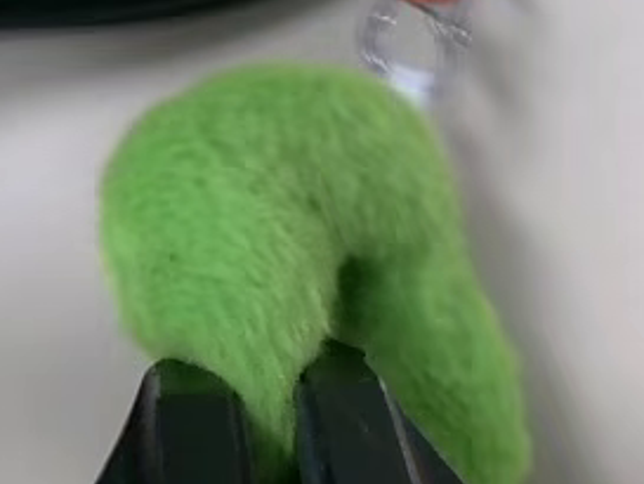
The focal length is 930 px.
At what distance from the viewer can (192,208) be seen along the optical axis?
0.086 m

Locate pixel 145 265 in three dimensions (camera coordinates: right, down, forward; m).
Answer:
(-0.016, 0.002, 0.085)

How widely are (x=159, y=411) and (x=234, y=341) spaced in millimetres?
10

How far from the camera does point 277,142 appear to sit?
0.295 ft

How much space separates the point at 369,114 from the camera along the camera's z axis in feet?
0.314

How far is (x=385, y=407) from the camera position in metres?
0.077

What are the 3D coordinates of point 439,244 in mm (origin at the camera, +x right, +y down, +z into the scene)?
(12, 0, 98)

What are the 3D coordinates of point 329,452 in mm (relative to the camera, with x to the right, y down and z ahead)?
(0, 16, 72)

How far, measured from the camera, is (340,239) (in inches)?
3.63

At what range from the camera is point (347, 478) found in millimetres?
70

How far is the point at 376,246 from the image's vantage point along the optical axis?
9.4 centimetres

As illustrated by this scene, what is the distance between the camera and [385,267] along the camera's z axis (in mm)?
96

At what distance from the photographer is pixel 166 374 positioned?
79 mm
